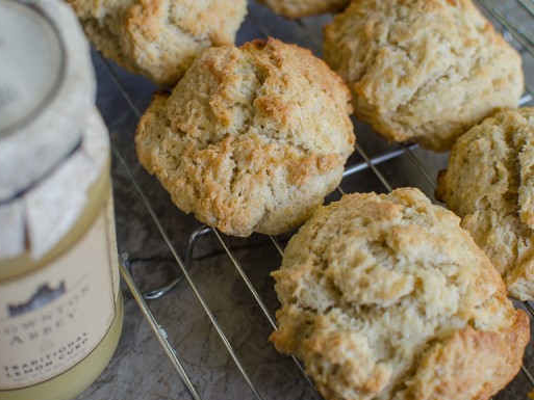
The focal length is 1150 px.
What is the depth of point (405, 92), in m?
0.388
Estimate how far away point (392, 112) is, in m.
0.394
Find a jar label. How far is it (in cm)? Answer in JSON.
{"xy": [32, 316], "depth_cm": 31.0}
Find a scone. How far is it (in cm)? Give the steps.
Location: (250, 136)
Endpoints: (146, 167), (350, 107)
Span in pixels = √((350 - 146)² + (167 - 107)²) = 213 px
Physical span ≈ 6.7 cm
Distance from the camera = focal length × physical span / span in pixels = 1150 × 6.7 / 213 = 36.2 cm
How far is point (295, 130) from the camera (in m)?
0.362
